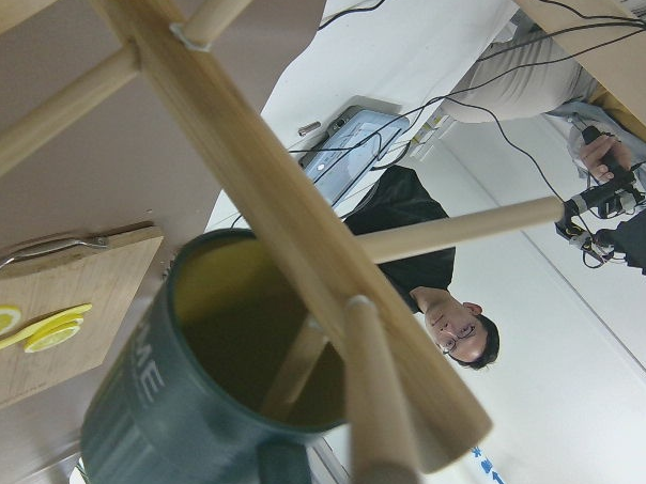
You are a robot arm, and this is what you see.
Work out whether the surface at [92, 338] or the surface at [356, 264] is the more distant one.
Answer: The surface at [92, 338]
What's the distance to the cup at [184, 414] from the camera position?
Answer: 13.1 cm
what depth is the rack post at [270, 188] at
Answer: 15.1 cm
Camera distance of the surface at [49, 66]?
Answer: 30.2 cm
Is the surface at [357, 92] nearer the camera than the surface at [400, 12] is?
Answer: Nope
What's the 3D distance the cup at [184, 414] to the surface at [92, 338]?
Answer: 57.7 cm
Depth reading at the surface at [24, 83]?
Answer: 30.0 cm
